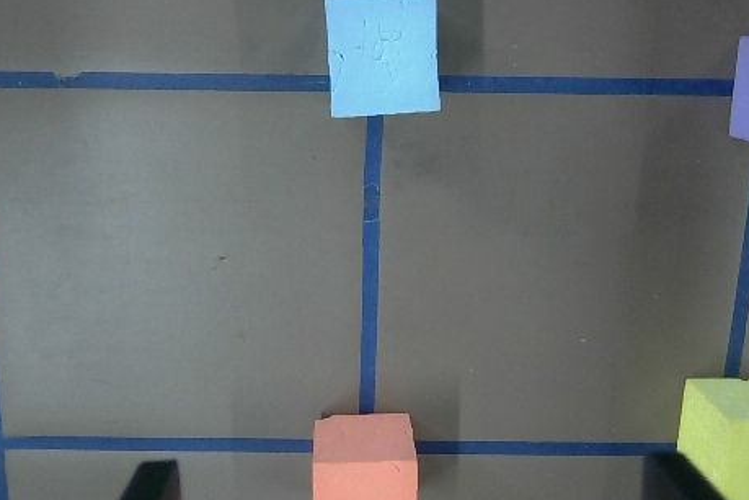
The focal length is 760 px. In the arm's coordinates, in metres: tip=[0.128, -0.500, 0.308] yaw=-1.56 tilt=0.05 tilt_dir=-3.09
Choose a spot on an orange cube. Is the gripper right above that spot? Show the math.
Orange cube: pixel (366, 481)
Where the gripper would land: (370, 214)
Offset right in the image ≈ -0.007 m
Offset up in the image ≈ -0.147 m
Image right, in the arm's axes = (cos(yaw), sin(yaw)) = (cos(-1.56), sin(-1.56)) = (0.011, -1.000)
Image up, in the arm's axes = (-sin(yaw), cos(yaw)) = (1.000, 0.011)
Move = offset right · image right + offset up · image up = -0.007 · (0.011, -1.000) + (-0.147) · (1.000, 0.011) = (-0.147, 0.005) m
Goal = tip + move = (0.128, -0.500) + (-0.147, 0.005) = (-0.019, -0.495) m
Distance to move = √((-0.147)² + 0.005²) = 0.147 m
Lined up (within 0.02 m)? 0.147 ≥ 0.02, so no
